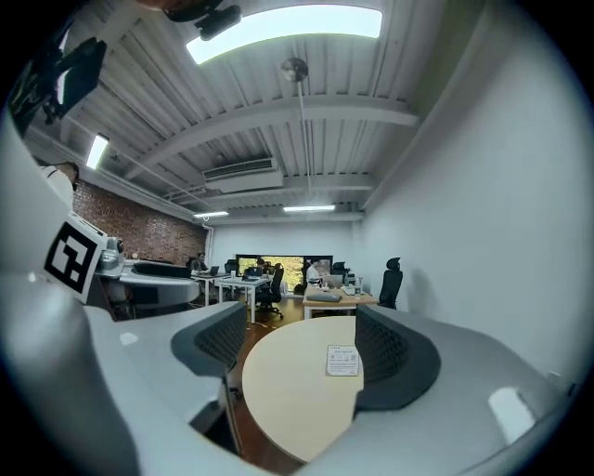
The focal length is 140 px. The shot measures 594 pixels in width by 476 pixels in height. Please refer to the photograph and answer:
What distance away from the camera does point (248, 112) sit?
121.1 cm

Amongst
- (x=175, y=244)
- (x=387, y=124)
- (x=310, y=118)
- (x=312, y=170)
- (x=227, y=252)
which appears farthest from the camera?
(x=227, y=252)

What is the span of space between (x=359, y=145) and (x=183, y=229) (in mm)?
5227

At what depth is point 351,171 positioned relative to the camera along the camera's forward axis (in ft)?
8.310

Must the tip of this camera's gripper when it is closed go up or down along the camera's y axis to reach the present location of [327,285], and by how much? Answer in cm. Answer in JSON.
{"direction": "down", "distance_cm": 65.6}

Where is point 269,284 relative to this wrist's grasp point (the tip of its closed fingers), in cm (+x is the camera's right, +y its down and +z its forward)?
(-69.3, 107.4, 306.7)

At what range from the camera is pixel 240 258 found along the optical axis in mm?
4656

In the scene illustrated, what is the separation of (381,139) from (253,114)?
1.795 m

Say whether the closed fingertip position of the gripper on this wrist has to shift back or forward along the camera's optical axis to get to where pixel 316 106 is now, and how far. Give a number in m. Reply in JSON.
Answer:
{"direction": "forward", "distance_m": 0.980}

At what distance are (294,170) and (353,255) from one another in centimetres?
279.0

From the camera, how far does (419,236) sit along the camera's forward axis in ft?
4.756

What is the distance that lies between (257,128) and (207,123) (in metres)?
0.672

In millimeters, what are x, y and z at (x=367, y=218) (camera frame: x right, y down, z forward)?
(1719, -486, 3338)

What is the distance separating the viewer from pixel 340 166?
2.423 meters

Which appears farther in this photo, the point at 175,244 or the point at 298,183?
the point at 175,244

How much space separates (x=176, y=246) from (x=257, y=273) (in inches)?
117.06

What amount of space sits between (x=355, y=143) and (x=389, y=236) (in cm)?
166.2

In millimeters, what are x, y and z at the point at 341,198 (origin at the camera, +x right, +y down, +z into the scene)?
(1156, -1070, 3717)

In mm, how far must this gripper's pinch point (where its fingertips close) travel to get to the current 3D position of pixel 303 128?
1674

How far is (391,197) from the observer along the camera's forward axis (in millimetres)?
2111

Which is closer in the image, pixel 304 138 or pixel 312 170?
pixel 304 138

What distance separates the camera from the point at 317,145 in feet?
6.394

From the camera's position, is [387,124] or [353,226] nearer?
[387,124]

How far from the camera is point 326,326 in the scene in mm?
795

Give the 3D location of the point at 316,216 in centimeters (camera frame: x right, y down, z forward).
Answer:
(45.9, -57.6, 379.7)

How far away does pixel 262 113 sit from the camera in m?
1.170

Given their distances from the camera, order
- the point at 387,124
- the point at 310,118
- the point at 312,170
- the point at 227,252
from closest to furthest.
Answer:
the point at 310,118, the point at 387,124, the point at 312,170, the point at 227,252
